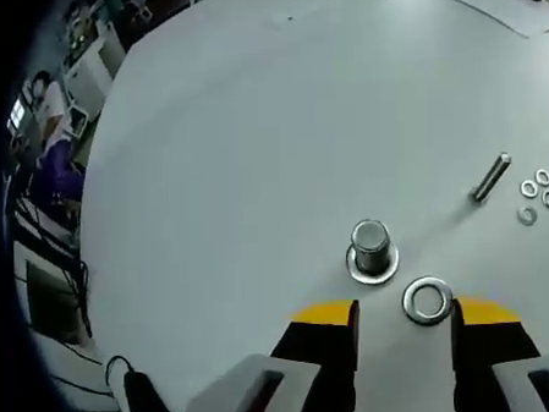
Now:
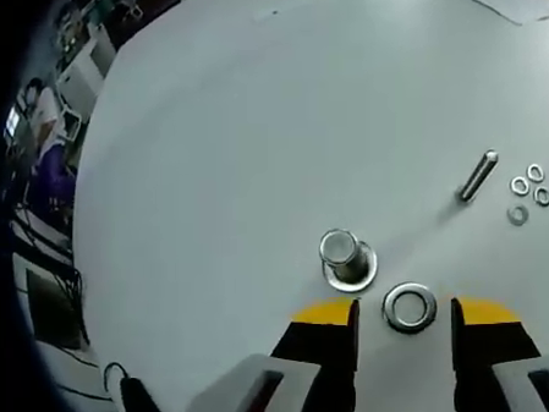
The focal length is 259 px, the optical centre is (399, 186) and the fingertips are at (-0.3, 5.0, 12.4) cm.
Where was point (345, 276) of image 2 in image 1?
[368, 269]
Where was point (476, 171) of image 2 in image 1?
[490, 173]
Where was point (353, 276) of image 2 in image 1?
[376, 269]
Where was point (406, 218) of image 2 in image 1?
[423, 216]
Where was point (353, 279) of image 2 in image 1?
[375, 272]
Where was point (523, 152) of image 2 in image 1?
[533, 157]
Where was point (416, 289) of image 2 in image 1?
[434, 282]
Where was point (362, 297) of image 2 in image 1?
[382, 290]
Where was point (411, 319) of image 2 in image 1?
[429, 312]
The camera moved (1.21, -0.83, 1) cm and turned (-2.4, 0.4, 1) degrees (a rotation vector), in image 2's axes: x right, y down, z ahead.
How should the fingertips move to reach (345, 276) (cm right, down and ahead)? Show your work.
Same point in image 1: (368, 269)
Lens distortion: too large to triangulate
Depth ≈ 14.3 cm
Right of the camera ≈ -3.2 cm
Down from the camera ≈ 5.3 cm
From the fingertips = (right, down, depth) − fingertips = (-3.2, 5.3, 14.3) − (-0.3, 5.0, 12.4) = (-2.9, 0.3, 1.9) cm
Between the fingers? no
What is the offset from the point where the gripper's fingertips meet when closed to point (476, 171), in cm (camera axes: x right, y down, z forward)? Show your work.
Same point in image 1: (490, 173)
Lens distortion: too large to triangulate
Depth ≈ 16.6 cm
Right of the camera = (x − centre x) × depth ÷ focal length = (476 − 399) × 16.6 ÷ 259 = 4.9 cm
Down from the camera = (y − centre y) × depth ÷ focal length = (171 − 186) × 16.6 ÷ 259 = -1.0 cm
From the fingertips = (right, down, depth) − fingertips = (4.9, -1.0, 16.6) − (-0.3, 5.0, 12.4) = (5.2, -6.0, 4.2) cm
Between the fingers? no
